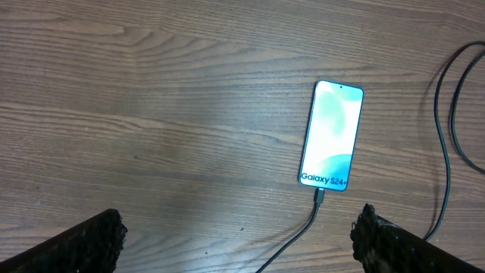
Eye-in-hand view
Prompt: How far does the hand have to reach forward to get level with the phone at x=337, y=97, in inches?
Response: 11.1 in or so.

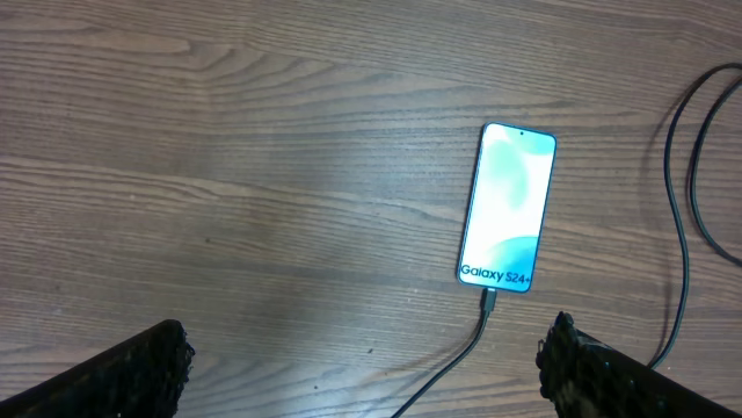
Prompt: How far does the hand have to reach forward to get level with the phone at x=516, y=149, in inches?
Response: 11.1 in or so.

